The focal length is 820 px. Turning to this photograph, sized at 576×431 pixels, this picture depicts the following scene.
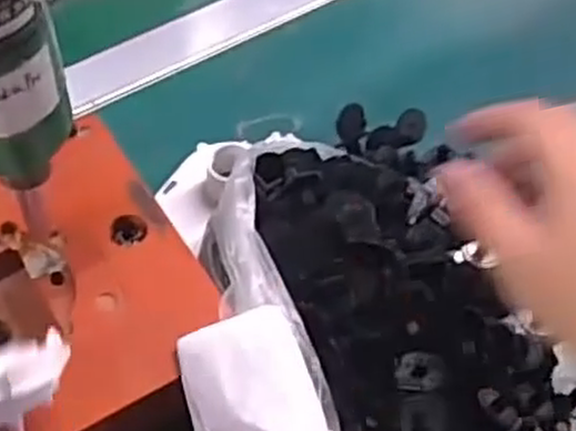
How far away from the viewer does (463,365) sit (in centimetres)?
38.6

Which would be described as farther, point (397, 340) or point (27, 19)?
point (397, 340)

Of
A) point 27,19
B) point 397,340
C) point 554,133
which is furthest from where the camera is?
point 397,340

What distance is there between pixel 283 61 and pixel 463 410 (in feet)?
1.481

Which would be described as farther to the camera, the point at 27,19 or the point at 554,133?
the point at 554,133

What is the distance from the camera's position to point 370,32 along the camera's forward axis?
29.65 inches

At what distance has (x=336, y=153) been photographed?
438 millimetres

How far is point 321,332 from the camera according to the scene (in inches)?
14.46

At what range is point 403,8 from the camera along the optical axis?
2.433 feet

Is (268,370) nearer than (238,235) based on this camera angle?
Yes

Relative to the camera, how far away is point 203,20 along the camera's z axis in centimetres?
57.0

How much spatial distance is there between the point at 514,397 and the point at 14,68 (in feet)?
0.905

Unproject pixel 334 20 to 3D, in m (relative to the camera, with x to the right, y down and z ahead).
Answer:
(0.039, -0.172, 0.752)

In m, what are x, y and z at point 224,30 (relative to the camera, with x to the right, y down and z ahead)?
(-0.044, -0.127, 0.572)

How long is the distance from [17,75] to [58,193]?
0.143 m

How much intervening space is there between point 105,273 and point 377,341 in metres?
0.125

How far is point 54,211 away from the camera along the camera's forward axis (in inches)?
14.86

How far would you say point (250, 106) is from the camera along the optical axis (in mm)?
770

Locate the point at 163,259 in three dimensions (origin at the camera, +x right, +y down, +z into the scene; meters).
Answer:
(-0.056, 0.020, 0.368)

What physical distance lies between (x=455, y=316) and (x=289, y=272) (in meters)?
0.083

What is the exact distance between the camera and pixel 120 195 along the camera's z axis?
387mm

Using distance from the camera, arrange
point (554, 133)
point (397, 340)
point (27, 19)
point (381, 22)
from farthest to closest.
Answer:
point (381, 22) → point (397, 340) → point (554, 133) → point (27, 19)

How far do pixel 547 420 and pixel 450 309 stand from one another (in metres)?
0.069
